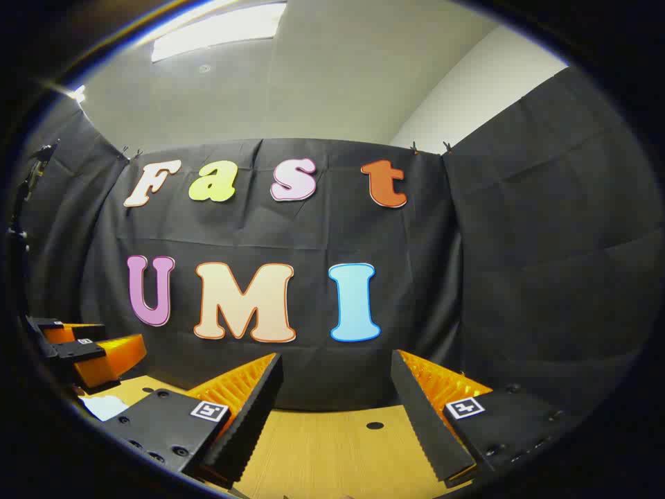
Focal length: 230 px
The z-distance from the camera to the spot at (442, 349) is 0.73 m.
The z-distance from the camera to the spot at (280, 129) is 1.95 m.
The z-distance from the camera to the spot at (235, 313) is 0.67 m.
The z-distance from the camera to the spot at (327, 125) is 1.94 m.
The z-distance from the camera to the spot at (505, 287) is 0.61 m.
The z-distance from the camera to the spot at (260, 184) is 0.86 m.
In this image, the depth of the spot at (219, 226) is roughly 0.77 m.
